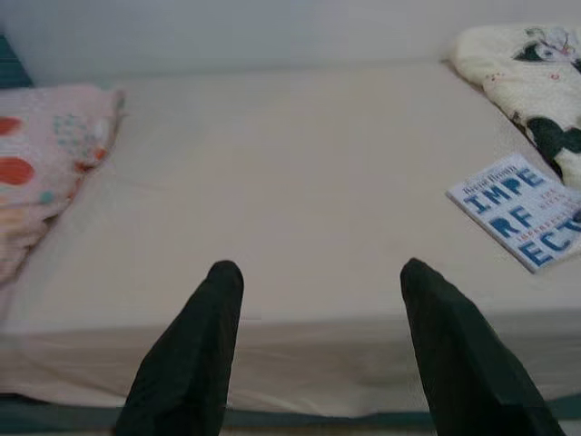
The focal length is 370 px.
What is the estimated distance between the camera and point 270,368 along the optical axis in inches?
21.15

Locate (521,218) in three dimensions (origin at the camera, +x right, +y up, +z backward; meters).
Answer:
(0.350, -0.003, -0.564)

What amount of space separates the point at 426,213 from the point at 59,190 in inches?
25.43

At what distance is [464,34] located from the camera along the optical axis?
0.996 metres

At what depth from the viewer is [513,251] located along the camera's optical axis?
1.752ft

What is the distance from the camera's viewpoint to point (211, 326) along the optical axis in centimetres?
7.3

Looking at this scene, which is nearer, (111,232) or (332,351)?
(332,351)

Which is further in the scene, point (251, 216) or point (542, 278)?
point (251, 216)

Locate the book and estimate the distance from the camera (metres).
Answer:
[522, 213], 0.570 metres

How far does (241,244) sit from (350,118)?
17.08 inches

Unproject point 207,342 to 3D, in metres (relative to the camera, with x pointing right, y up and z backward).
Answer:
(-0.016, -0.024, -0.070)

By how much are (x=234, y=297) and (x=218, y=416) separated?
0.028 m

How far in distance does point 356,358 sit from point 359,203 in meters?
0.251

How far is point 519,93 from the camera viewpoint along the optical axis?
2.588 ft

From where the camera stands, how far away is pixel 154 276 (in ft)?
1.819

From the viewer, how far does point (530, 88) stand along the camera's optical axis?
0.788 meters

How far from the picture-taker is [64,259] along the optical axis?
592 mm

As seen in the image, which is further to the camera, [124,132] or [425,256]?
[124,132]
